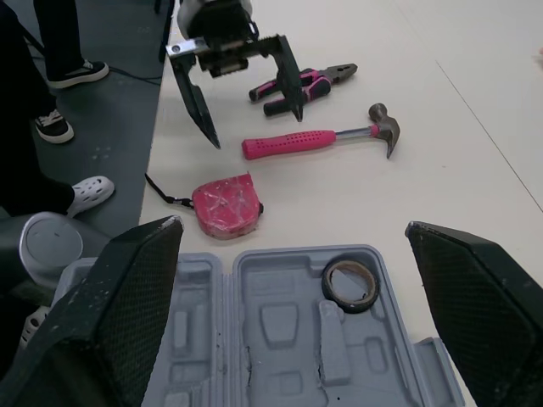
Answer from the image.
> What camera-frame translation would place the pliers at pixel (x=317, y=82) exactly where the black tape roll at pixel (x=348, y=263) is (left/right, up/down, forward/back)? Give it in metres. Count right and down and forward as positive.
(0.005, 0.199, -0.141)
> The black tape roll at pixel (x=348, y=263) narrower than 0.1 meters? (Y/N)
Y
